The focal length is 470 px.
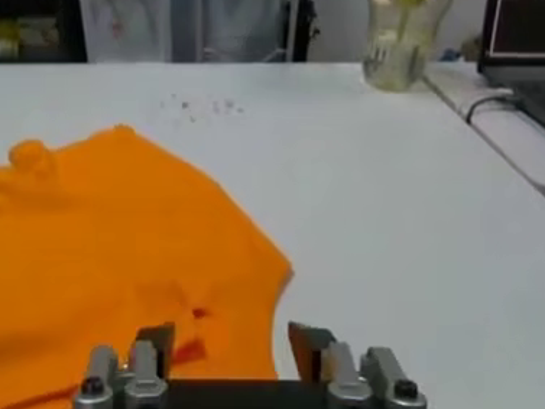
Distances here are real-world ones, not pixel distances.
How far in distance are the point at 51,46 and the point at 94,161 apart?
158.3 centimetres

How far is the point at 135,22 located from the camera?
1596 millimetres

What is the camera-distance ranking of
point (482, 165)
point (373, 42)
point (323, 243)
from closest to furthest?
point (323, 243) → point (482, 165) → point (373, 42)

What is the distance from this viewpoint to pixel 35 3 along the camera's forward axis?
179.5 cm

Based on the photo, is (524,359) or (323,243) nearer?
(524,359)

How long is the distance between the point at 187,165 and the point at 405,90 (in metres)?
0.34

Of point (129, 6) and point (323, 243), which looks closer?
point (323, 243)

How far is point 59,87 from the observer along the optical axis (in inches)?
23.76

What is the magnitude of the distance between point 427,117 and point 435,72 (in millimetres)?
158

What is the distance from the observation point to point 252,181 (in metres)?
0.45

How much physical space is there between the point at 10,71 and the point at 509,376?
0.69 meters

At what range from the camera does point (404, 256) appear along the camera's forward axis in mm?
382

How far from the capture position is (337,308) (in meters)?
0.33

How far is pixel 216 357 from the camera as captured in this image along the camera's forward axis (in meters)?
0.29

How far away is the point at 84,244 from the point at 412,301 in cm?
24.6

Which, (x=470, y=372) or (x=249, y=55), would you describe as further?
(x=249, y=55)

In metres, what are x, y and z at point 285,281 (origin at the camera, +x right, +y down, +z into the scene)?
(0.008, 0.056, 0.346)

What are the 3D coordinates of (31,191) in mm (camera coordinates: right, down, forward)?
(-218, -12, 403)

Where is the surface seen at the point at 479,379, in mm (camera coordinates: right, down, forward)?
(122, 104, 295)

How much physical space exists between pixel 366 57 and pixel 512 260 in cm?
37.1

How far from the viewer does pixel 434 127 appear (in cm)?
57.9

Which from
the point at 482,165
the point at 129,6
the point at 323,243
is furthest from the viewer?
the point at 129,6

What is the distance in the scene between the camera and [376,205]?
43.8 centimetres
